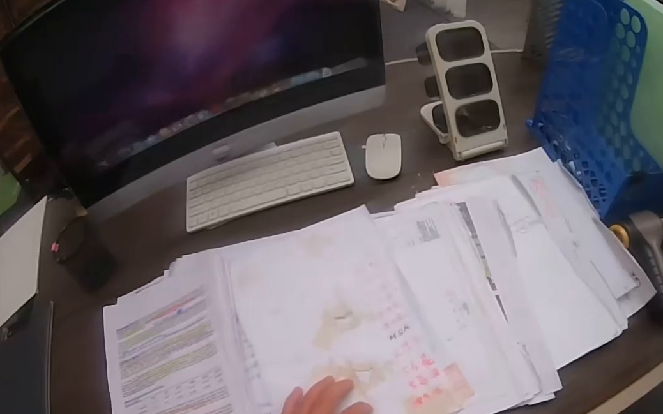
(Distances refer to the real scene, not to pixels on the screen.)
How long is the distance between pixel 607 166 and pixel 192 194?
679mm

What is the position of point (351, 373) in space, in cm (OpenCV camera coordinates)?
(1.9, 18.7, 41.6)

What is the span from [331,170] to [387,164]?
9.0 cm

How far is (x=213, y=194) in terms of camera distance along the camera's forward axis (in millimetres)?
655

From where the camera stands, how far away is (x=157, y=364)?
44.3 cm

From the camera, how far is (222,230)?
1.979 ft

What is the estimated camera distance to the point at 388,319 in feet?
1.481

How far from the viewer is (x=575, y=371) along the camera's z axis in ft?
1.189

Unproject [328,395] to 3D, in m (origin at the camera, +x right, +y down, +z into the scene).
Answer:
(-0.009, 0.198, 0.381)

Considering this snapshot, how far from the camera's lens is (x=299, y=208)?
0.607 metres

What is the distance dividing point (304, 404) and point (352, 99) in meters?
0.452

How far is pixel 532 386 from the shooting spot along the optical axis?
361 mm

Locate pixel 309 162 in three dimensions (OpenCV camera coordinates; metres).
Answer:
(-0.038, -0.075, 0.656)

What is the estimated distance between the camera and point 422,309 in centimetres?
45.0

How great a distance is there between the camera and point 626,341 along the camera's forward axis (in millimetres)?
377

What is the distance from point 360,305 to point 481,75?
42.8cm
